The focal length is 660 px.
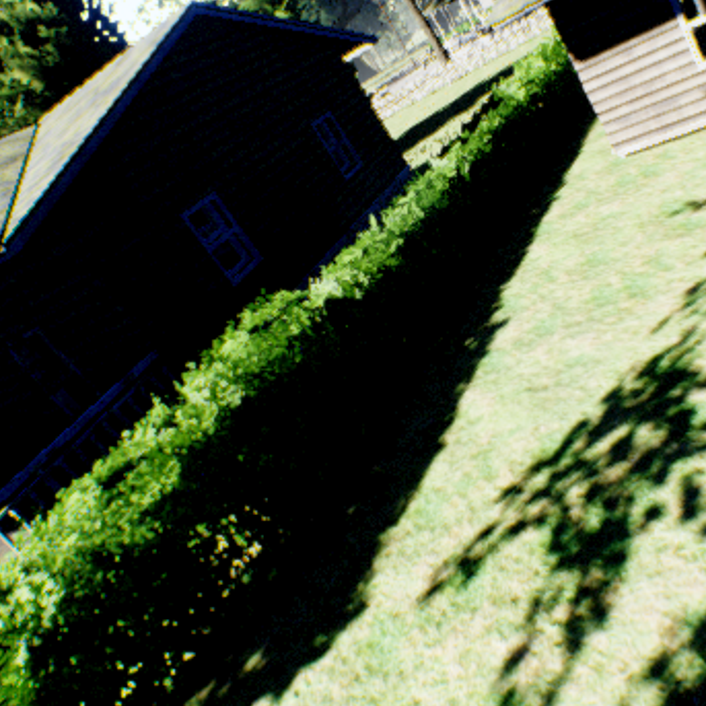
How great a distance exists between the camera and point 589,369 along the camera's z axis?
292 inches

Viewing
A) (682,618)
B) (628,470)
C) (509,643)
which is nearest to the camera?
(682,618)

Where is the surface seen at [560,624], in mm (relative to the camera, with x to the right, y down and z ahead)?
(1618, 2046, 5120)

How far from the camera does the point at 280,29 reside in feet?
48.8

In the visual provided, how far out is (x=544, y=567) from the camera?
564 cm

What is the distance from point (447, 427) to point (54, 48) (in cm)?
2249

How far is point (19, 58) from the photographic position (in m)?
23.7

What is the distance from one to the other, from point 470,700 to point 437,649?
613 mm

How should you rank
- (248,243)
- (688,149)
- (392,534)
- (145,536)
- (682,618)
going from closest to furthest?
1. (682,618)
2. (145,536)
3. (392,534)
4. (688,149)
5. (248,243)

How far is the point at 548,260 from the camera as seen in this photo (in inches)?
412

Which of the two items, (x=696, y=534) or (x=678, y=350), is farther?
(x=678, y=350)

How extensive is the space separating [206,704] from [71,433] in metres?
4.49

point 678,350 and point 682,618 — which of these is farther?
point 678,350

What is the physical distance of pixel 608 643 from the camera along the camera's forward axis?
4.75 m

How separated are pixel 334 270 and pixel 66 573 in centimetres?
553

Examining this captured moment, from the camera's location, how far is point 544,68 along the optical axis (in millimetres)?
16389

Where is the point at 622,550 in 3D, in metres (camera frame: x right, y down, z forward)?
(2.19, 1.58, 5.25)

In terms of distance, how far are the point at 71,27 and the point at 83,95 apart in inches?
517

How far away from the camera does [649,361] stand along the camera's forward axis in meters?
6.85

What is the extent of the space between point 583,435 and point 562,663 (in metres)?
2.37

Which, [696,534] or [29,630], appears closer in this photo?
[696,534]

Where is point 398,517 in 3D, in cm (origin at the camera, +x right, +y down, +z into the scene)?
(56, 175, 747)

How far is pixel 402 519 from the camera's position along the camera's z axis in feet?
24.3
